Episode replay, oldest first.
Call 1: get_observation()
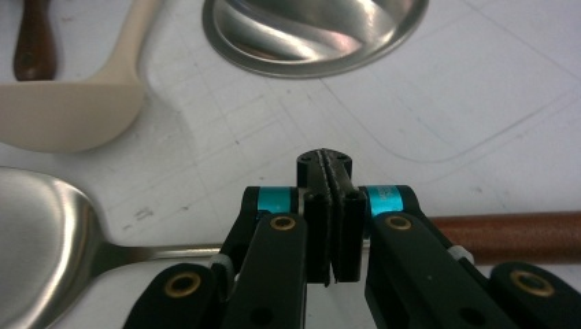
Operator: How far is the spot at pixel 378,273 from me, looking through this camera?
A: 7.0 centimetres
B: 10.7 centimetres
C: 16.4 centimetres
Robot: A
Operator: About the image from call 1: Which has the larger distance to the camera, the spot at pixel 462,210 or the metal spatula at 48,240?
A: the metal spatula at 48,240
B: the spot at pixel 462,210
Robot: A
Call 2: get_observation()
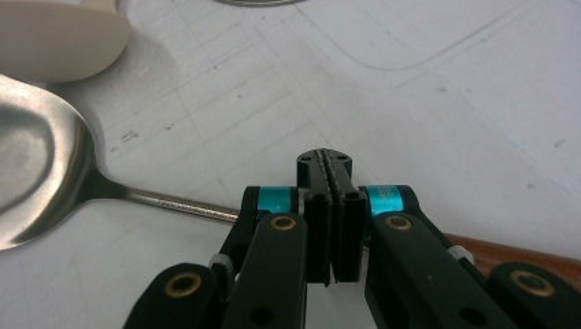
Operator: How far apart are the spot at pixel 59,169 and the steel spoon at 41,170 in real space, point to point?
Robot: 1.1 centimetres.
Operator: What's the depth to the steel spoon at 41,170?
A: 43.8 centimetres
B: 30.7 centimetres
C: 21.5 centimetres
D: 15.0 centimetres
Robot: D
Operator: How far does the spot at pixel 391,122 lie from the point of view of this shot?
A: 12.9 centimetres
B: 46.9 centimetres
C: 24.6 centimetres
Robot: A
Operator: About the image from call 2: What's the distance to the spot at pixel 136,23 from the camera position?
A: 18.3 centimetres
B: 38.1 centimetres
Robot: A
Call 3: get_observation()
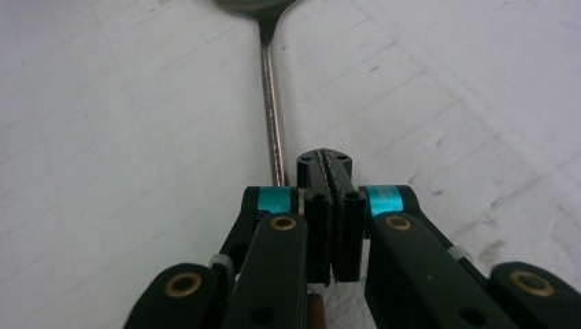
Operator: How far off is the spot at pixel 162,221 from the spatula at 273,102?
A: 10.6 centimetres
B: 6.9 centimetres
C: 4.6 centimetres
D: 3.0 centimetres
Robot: B
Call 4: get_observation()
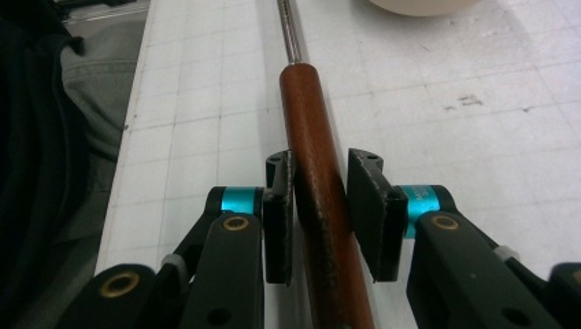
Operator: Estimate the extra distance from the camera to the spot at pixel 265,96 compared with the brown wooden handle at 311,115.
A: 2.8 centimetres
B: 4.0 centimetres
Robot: B
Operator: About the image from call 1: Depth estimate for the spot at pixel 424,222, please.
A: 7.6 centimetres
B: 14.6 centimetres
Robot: A
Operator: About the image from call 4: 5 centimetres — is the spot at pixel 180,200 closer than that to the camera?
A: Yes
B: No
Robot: B
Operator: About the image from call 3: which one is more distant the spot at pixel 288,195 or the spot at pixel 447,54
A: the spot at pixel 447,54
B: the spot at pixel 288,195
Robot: A
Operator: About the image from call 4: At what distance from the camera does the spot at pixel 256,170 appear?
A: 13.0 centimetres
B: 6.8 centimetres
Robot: A
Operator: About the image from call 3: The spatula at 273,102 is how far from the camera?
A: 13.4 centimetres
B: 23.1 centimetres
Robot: A
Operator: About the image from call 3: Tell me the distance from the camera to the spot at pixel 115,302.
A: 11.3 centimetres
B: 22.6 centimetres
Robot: A
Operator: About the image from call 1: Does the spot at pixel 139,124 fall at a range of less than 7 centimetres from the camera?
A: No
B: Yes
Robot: A
